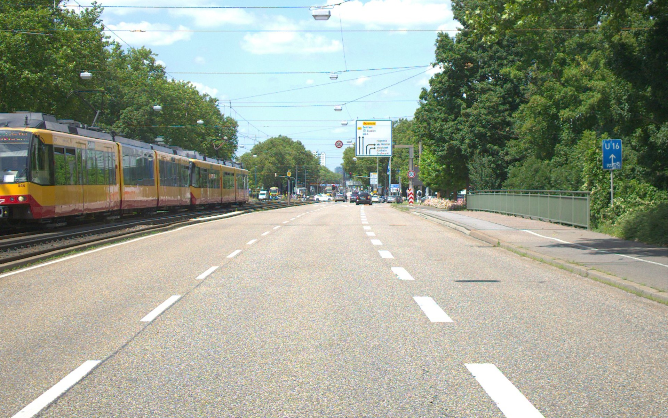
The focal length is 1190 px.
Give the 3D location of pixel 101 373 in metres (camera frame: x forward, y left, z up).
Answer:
(9.39, 1.81, -1.32)

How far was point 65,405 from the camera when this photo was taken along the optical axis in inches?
324

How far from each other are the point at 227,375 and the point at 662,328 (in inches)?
224

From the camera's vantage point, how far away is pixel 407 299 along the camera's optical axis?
15.8 m

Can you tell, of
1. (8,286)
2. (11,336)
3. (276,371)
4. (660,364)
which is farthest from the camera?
(8,286)

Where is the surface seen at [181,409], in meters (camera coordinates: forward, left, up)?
(8.03, 1.01, -1.37)

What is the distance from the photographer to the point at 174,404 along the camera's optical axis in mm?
8277

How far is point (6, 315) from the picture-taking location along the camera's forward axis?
13372mm

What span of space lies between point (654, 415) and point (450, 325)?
4.94m

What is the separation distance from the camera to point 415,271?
20.7 metres

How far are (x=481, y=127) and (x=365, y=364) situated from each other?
214 feet

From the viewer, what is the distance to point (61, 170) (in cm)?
3976

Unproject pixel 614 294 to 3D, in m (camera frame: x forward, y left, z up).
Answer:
(16.97, -4.03, -1.27)

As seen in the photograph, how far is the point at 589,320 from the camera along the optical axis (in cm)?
1360

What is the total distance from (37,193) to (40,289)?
22.3 meters

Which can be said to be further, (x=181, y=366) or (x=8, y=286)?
(x=8, y=286)

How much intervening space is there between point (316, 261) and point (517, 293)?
23.7 ft

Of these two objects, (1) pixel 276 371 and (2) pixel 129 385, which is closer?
(2) pixel 129 385

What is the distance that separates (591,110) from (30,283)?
50.1m

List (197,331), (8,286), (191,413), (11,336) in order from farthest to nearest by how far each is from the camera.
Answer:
1. (8,286)
2. (197,331)
3. (11,336)
4. (191,413)

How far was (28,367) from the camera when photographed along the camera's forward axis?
968cm

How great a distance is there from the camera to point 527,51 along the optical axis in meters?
74.6

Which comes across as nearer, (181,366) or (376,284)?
(181,366)
